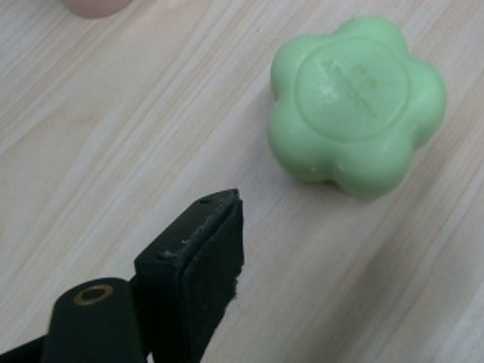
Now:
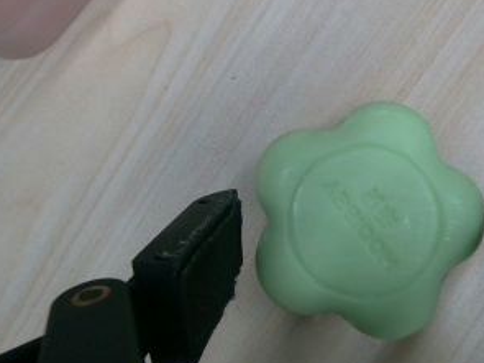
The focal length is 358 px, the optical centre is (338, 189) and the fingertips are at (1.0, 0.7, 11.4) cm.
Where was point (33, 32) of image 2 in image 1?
out of view
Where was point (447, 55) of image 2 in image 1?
[422, 12]
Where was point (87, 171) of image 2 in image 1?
[137, 96]
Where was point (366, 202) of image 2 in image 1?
[353, 74]
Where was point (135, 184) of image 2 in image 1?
[173, 106]
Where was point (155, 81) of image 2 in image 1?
[197, 32]
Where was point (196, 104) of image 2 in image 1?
[227, 48]
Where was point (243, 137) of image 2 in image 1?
[262, 70]
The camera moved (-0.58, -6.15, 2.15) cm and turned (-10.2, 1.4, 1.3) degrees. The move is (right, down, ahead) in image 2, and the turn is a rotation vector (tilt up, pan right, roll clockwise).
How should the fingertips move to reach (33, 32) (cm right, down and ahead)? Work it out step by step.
In image 1: out of view, so can't triangulate
Depth by eye ≈ 12.3 cm
Right of the camera ≈ -10.6 cm
Down from the camera ≈ -5.5 cm
From the fingertips = (right, down, depth) − fingertips = (-10.6, -5.5, 12.3) − (1.0, 0.7, 11.4) = (-11.6, -6.2, 0.9) cm
Would the fingertips close on that exact spot? no
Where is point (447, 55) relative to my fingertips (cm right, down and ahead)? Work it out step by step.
In image 1: (422, 12)
Lens distortion: small
With the camera's turn undone = (422, 12) rotated by (10.2, -1.4, -1.3) degrees = (417, -77)
Parallax in y = -77 − 55 = -132 px
Pixels from centre = -77 − 189 = -266 px
Depth = (focal length × move down − pixels from centre × move ahead) ÷ parallax = (358 × (-6.15) − (-266) × 2.15) ÷ (-132) = (-2201.7 − (-571.9)) ÷ (-132) = -1629.8 ÷ (-132) = 12.3 cm
Right of the camera = (x − centre x) × depth ÷ focal length = (447 − 338) × 12.3 ÷ 358 = 3.7 cm
Down from the camera = (y − centre y) × depth ÷ focal length = (55 − 189) × 12.3 ÷ 358 = -4.6 cm
From the fingertips = (right, down, depth) − fingertips = (3.7, -4.6, 12.3) − (1.0, 0.7, 11.4) = (2.7, -5.3, 0.9) cm
Would the fingertips close on that exact spot? no
